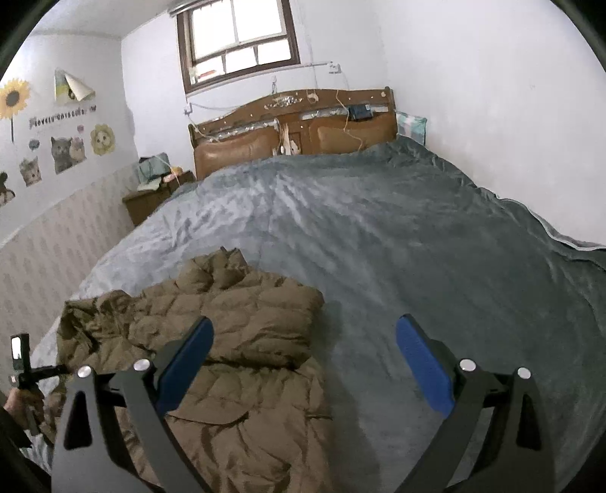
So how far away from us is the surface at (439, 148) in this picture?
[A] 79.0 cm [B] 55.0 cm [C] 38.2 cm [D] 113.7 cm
D
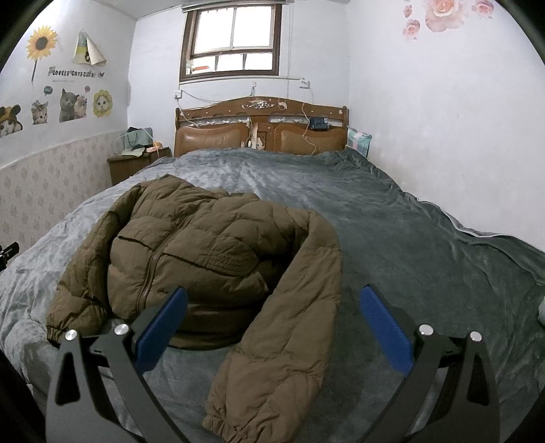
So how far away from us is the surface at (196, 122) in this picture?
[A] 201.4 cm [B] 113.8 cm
A
